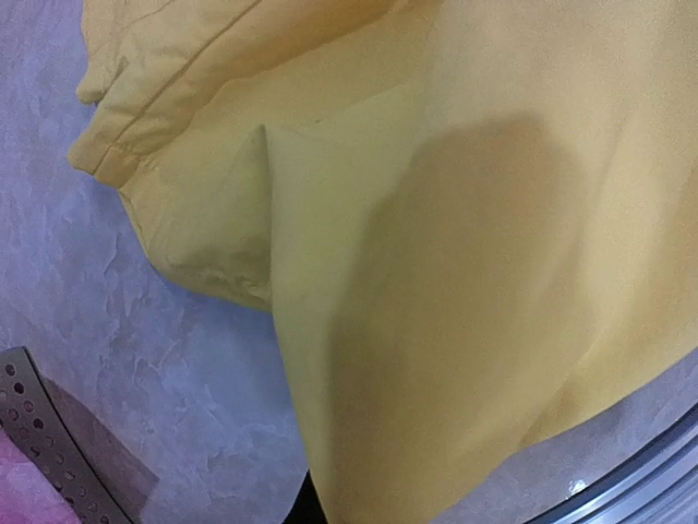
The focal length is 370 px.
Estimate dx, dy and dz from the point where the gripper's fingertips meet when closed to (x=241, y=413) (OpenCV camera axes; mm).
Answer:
(-55, 29, 84)

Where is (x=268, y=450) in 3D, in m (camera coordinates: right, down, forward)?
(-0.041, 0.103, 0.177)

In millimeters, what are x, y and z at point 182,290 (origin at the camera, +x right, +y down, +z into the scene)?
(-82, 17, 173)

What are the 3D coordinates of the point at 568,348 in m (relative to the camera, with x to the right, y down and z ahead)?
(0.097, 0.040, 0.139)

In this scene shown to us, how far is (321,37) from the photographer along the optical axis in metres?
0.142

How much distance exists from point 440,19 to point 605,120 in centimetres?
8.6

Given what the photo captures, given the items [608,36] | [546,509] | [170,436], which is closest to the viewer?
[608,36]

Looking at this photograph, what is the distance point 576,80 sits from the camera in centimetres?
12.8

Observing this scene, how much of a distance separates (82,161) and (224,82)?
83 mm

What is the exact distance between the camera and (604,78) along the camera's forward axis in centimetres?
12.6

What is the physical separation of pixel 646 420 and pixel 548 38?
0.198 metres

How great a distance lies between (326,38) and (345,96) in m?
0.029

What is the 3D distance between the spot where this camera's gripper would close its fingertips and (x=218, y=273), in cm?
9.5

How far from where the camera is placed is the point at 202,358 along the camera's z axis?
6.93 inches

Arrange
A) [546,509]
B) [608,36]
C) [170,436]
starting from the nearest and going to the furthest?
[608,36] < [546,509] < [170,436]

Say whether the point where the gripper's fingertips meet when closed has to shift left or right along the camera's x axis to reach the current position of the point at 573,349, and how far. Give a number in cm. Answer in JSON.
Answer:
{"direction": "right", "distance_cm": 10.0}

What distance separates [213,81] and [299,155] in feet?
0.189

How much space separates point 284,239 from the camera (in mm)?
129

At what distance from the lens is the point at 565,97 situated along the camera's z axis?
13.0cm

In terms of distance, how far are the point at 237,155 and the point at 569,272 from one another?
0.498 feet

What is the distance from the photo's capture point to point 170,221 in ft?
0.519

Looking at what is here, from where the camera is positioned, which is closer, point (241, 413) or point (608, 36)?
point (608, 36)

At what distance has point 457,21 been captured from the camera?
0.130 metres

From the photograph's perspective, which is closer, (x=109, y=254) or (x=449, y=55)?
(x=449, y=55)

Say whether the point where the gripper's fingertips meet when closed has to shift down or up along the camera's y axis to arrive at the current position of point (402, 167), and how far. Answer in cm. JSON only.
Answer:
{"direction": "up", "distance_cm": 8.6}

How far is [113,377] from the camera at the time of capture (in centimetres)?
19.1
